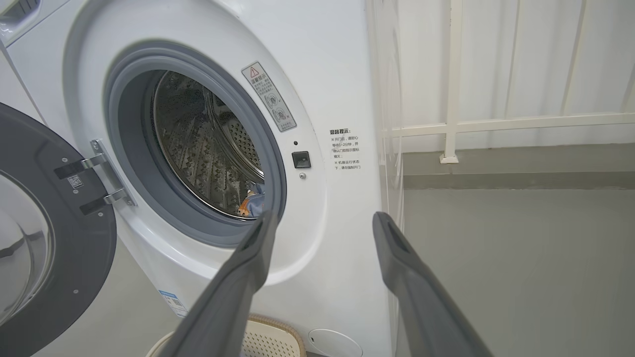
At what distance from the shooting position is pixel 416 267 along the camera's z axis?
73 millimetres

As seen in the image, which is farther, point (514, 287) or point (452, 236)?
point (452, 236)

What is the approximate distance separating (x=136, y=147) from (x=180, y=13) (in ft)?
0.921

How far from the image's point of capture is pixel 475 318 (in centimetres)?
51.6

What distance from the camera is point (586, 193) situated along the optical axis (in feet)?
2.555

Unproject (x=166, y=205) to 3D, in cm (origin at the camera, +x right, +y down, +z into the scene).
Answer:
(-29.7, 5.5, 46.5)

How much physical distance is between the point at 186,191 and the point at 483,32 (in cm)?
100.4

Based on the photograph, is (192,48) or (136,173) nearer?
(192,48)

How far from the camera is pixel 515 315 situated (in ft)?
1.645

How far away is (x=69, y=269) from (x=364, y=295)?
51.0cm

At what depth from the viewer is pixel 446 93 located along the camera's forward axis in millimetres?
894

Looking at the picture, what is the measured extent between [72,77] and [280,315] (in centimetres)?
53.7

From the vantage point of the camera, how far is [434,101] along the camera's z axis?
0.921 m

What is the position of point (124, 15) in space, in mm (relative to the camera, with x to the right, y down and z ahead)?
(-241, -201, 283)

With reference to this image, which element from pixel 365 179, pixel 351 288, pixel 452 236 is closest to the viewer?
pixel 365 179

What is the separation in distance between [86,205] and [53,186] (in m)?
0.057

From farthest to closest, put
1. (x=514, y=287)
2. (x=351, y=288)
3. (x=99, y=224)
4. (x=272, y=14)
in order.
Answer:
(x=514, y=287), (x=99, y=224), (x=351, y=288), (x=272, y=14)

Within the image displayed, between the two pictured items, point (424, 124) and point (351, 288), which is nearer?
point (351, 288)

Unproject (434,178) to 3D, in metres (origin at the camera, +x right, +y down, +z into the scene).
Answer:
(0.461, 0.005, 0.966)

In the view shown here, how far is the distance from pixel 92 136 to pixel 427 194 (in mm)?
1021

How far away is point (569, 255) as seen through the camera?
1.954ft

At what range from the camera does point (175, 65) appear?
29.2 cm

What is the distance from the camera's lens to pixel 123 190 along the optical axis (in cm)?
45.9
